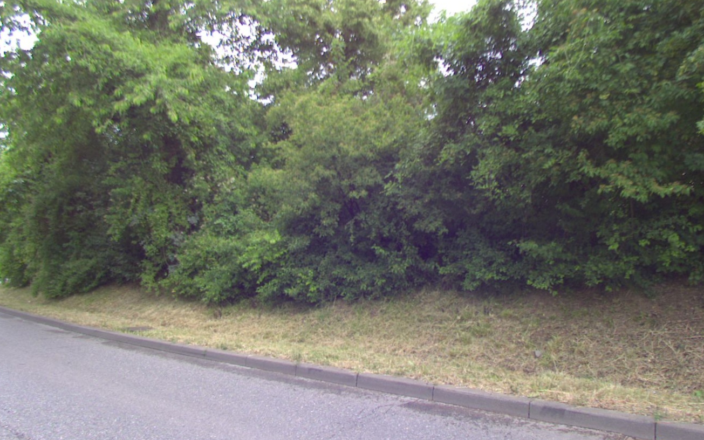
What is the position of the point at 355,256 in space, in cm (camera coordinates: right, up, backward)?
(6, -64, -963)

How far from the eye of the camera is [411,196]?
27.9 ft

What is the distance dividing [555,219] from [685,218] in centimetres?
166

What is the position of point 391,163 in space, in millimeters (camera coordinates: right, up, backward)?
(647, 916, -9077)

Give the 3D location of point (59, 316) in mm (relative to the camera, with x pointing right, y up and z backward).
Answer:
(-7525, -2412, -13412)

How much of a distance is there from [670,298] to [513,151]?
102 inches

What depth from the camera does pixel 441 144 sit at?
8.48m

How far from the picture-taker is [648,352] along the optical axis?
5997mm

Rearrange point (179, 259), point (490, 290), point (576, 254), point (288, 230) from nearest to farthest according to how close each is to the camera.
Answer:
1. point (576, 254)
2. point (490, 290)
3. point (288, 230)
4. point (179, 259)

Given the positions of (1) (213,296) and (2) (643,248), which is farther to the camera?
(1) (213,296)

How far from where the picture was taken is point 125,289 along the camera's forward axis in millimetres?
15934

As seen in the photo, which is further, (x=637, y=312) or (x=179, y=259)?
(x=179, y=259)

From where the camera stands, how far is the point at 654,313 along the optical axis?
6.54 m

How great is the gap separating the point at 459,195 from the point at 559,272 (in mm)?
1743

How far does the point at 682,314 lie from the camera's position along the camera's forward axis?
639 centimetres

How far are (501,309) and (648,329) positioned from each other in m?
1.87

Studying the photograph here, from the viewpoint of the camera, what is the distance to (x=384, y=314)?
867cm

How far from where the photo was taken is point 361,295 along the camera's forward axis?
30.6ft

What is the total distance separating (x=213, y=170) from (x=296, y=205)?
3861 mm

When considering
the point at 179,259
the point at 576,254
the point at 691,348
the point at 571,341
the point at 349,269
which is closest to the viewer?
the point at 691,348

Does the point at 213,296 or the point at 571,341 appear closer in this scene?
the point at 571,341

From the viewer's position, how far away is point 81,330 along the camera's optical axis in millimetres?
11091

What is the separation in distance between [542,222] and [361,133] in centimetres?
301
